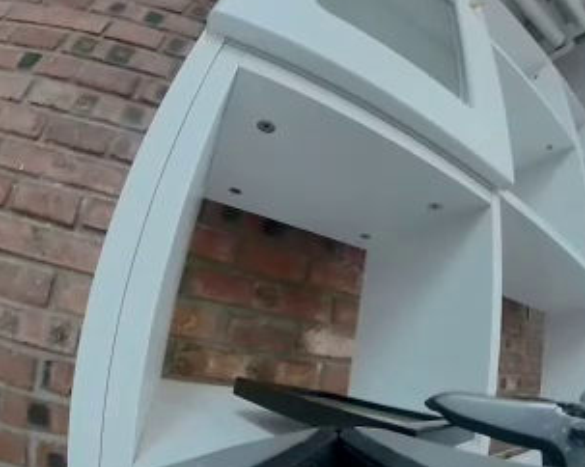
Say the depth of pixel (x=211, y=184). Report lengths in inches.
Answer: 13.7 in
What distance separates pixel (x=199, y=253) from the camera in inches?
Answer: 17.4 in
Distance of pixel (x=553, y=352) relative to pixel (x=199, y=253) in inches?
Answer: 37.6 in
